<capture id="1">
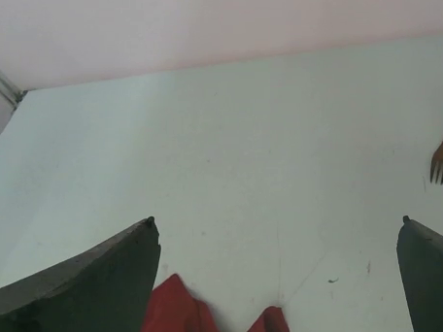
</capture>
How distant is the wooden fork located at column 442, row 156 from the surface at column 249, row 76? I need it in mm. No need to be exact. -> 385 mm
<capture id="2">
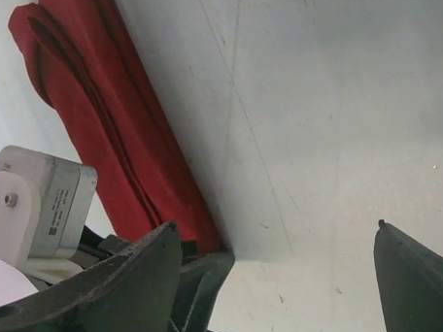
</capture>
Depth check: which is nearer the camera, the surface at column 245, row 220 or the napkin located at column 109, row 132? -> The surface at column 245, row 220
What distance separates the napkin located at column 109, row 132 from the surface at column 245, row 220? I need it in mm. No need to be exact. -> 152 mm
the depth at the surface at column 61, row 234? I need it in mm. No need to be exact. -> 207 mm
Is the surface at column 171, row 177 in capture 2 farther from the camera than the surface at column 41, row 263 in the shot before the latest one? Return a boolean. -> False
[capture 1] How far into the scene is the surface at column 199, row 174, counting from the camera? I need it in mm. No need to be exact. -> 682 mm
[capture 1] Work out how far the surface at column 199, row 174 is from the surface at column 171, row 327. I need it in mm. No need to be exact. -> 252 mm
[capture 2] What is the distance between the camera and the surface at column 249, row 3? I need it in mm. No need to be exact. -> 215 mm
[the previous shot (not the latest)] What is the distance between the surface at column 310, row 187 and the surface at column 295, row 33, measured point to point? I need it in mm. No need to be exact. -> 321 mm
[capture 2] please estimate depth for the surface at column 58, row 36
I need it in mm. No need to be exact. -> 352 mm
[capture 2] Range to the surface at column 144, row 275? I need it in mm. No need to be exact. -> 110 mm
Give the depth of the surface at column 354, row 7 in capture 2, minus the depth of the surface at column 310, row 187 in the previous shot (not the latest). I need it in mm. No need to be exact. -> -416 mm
